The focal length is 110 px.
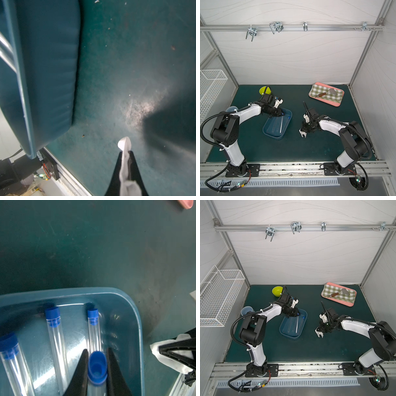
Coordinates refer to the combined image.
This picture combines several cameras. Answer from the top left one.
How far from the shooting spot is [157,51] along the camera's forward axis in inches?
3.28

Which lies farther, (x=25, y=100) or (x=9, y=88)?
(x=9, y=88)

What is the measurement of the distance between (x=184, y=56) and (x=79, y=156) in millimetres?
243

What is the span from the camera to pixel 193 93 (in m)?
0.07

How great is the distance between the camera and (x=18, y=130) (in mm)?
232

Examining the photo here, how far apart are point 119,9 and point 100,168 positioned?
0.21 meters

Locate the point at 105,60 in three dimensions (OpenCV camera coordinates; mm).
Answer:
(10, -41, 128)

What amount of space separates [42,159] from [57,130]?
0.899 ft

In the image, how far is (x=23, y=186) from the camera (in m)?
0.67

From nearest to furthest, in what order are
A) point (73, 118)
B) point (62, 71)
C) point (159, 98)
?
1. point (159, 98)
2. point (62, 71)
3. point (73, 118)

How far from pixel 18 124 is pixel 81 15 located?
0.690ft

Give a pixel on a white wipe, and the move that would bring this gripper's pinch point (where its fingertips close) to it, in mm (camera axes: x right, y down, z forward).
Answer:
(124, 143), offset (-4, -12, 2)

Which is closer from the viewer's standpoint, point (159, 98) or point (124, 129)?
point (159, 98)

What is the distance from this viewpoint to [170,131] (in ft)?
0.30

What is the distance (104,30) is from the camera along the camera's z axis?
0.390 feet

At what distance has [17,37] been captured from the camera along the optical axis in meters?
0.10

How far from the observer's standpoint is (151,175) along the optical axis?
0.12 metres

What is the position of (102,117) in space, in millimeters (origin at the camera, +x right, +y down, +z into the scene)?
(8, 26, 158)
